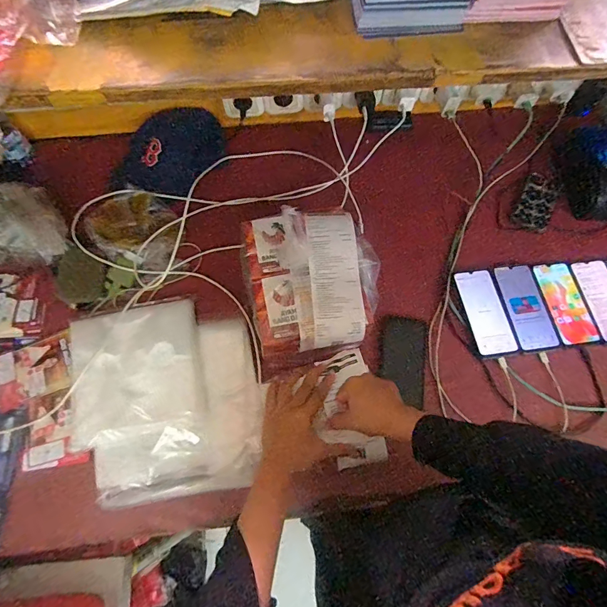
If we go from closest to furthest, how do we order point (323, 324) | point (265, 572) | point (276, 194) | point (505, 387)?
point (265, 572) < point (323, 324) < point (505, 387) < point (276, 194)

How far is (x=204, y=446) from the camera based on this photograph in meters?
0.612

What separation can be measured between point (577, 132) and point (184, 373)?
3.014 feet

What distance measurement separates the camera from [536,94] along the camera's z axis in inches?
30.51

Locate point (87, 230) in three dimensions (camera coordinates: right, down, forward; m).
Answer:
(-0.400, -0.136, 0.705)

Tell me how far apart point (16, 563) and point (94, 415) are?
22.7 cm

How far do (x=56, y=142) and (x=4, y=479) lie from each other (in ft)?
2.214

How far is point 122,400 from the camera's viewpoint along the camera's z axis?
63.7 cm

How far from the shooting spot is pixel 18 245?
2.300ft

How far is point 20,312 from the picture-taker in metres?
0.700

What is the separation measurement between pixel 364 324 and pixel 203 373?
281 millimetres

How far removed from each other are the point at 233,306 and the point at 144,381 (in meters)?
0.191

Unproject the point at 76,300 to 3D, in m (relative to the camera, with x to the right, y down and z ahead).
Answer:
(-0.402, -0.007, 0.678)

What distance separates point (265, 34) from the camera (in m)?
0.358

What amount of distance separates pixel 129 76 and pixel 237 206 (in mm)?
454

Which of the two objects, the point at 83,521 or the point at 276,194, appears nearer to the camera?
the point at 83,521

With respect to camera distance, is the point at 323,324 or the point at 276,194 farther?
the point at 276,194

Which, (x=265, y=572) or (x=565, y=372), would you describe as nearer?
(x=265, y=572)

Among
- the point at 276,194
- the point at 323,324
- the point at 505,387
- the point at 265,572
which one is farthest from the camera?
the point at 276,194

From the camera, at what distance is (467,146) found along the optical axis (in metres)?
0.781

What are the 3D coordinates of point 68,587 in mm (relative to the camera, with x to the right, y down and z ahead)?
(-349, 421, 588)

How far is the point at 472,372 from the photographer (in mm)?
672

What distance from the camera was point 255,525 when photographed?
0.445 m
